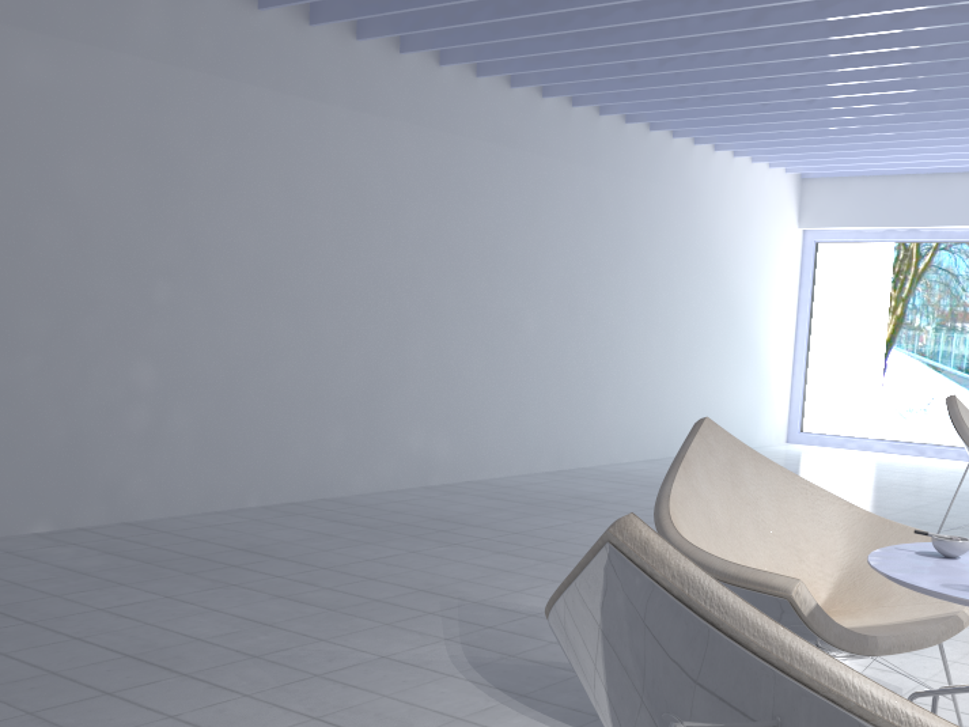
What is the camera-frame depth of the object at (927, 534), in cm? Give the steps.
Edge pixels: (913, 531), (966, 539)
Physical span across the view ~ 11.6 cm
Span in pixels = sqrt((966 - 913)**2 + (539 - 531)**2) = 54 px
Focal length ~ 1210 px
Distance from the camera = focal length * physical span / span in pixels = 1210 * 11.6 / 54 = 259.9 cm
